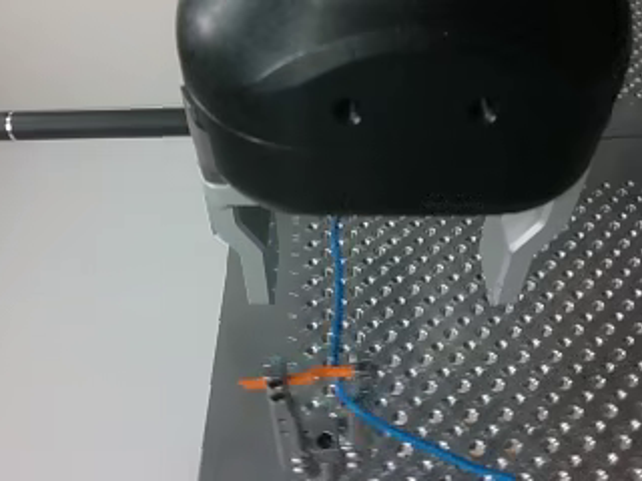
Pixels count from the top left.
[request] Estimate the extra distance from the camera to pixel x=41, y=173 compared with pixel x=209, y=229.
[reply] My estimate is 8.4 centimeters.
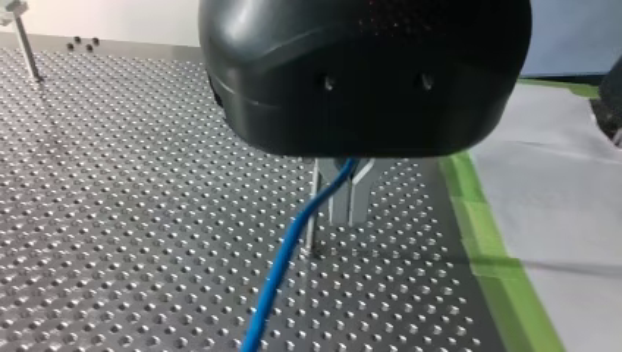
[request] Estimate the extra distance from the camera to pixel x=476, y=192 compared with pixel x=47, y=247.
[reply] My estimate is 11.9 centimeters.
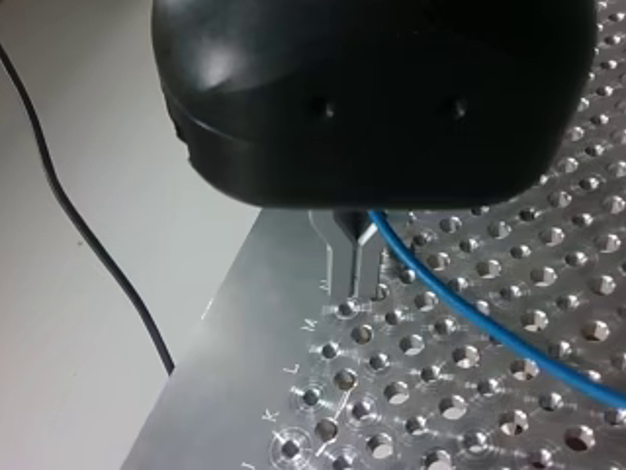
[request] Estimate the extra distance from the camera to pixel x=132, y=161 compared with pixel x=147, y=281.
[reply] My estimate is 28.0 centimeters.
